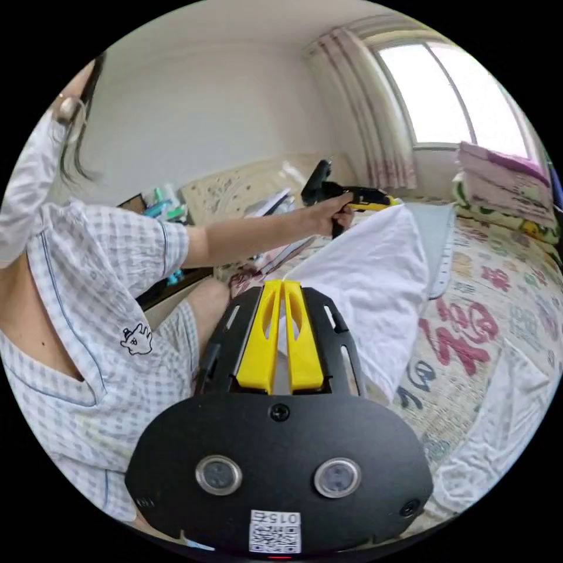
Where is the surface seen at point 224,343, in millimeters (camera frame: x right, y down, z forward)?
(-27, 27, 73)

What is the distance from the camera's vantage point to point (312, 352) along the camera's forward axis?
70 millimetres

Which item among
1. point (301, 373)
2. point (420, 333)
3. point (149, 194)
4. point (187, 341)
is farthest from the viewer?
point (149, 194)

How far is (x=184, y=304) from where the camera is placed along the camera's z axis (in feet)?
1.803

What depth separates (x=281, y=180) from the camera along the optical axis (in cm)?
146.8

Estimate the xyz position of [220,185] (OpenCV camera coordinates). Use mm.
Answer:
(-550, -892, 1251)

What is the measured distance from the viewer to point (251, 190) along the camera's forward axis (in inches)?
53.82

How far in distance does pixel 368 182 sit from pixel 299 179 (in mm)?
923

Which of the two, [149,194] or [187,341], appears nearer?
[187,341]

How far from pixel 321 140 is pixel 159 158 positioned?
5.987 ft

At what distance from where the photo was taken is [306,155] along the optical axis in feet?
5.055

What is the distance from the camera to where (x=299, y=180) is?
60.68 inches

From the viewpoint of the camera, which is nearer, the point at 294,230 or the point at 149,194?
the point at 294,230

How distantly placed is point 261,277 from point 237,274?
14.5 cm

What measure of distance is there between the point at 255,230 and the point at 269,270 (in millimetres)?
452

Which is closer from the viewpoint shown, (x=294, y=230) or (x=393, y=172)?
(x=294, y=230)

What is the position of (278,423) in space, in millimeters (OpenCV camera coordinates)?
(-1, 43, 41)

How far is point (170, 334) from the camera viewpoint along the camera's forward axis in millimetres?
463

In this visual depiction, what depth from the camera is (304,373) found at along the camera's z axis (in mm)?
62

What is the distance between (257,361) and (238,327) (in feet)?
0.071

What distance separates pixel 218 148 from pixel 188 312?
4.999 ft

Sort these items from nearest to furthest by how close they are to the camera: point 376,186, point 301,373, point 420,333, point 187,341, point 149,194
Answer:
point 301,373, point 420,333, point 187,341, point 149,194, point 376,186

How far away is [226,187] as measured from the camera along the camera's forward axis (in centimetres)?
127.3
